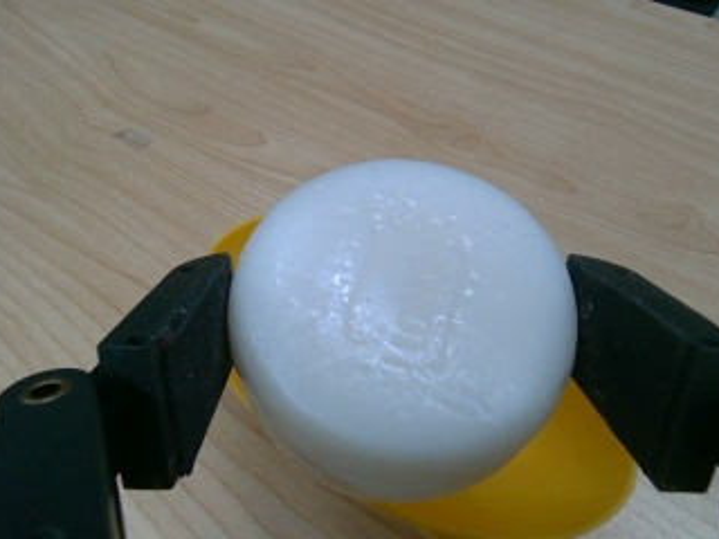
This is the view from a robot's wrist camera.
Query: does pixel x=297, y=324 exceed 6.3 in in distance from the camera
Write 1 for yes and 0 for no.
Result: 0
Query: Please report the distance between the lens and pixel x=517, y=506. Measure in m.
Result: Approximately 0.113 m.
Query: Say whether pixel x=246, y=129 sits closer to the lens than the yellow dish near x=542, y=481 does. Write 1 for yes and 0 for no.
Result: 0
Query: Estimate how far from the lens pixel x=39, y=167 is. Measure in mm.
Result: Approximately 251 mm.
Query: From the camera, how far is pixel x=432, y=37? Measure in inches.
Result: Approximately 11.8 in.
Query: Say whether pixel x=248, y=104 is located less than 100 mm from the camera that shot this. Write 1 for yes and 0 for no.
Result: 0
